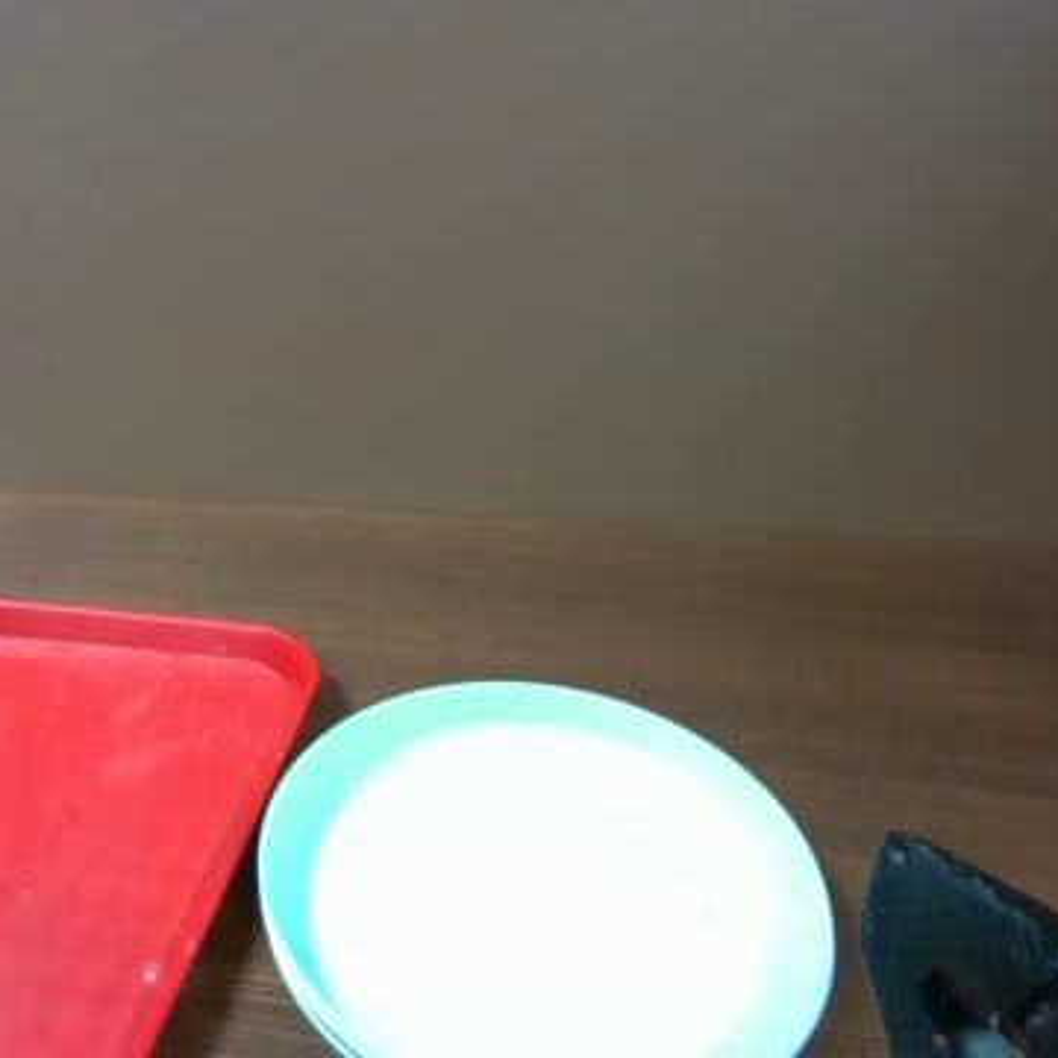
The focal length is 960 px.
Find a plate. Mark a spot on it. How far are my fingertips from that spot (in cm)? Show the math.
Where the fingertips would meet: at (403, 875), depth ~ 9.5 cm
Plate: at (542, 886), depth ~ 32.6 cm
Ahead = object depth - fingertip depth = 32.6 - 9.5 = 23.1 cm
Right of the fingertips ~ 4.7 cm
Down from the fingertips ~ 8.9 cm
Total distance = sqrt(ahead**2 + right**2 + down**2) = sqrt(23.1**2 + 4.7**2 + 8.9**2) = 25.2 cm
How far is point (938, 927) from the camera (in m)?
0.082
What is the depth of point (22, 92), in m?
0.566
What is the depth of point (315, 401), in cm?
62.1
